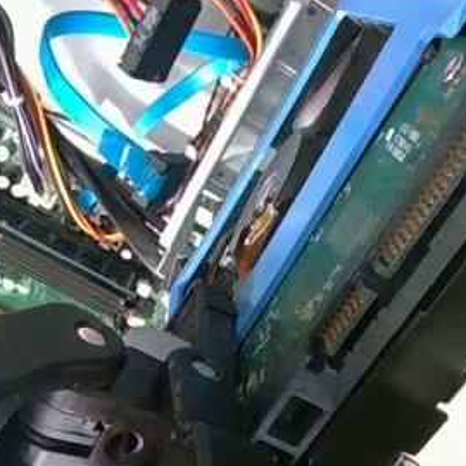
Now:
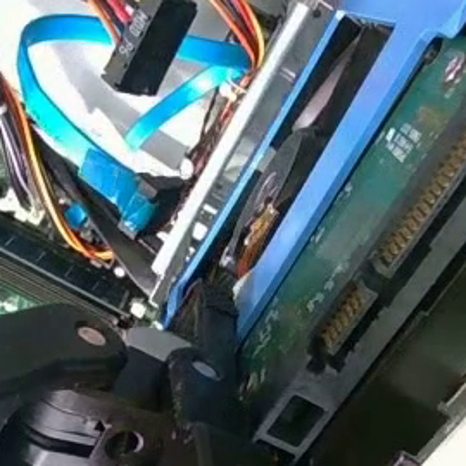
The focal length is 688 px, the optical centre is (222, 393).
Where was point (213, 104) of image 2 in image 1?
[214, 95]
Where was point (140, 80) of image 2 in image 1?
[151, 68]
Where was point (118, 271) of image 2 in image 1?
[125, 254]
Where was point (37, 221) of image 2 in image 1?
[49, 206]
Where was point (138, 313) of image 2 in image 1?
[144, 293]
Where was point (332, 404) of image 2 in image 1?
moved
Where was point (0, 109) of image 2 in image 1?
[18, 99]
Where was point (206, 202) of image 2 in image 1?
[206, 188]
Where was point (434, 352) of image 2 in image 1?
moved
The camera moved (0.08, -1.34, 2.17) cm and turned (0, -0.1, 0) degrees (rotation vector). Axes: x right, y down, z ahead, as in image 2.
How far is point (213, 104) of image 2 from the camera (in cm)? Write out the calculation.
Same point in image 1: (214, 95)
Lens distortion: small
Without the rotation = (214, 95) rotated by (0, 0.1, 0) degrees = (215, 95)
Parallax in y = 95 - 104 = -9 px, too small to triangulate
Estimated depth ~ 28.6 cm
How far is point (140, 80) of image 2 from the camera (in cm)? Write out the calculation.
Same point in image 1: (151, 68)
Lens distortion: small
Without the rotation = (151, 68) rotated by (0, 0.1, 0) degrees = (152, 68)
Parallax in x = 152 - 140 = 12 px
Pixels from centre = 152 - 222 = -70 px
Depth = (focal length * move right - pixels from centre * move ahead) / parallax = (688 * 0.08 - (-70) * 2.17) / 12 = (55.04 - (-151.9)) / 12 = 206.94 / 12 = 17.2 cm
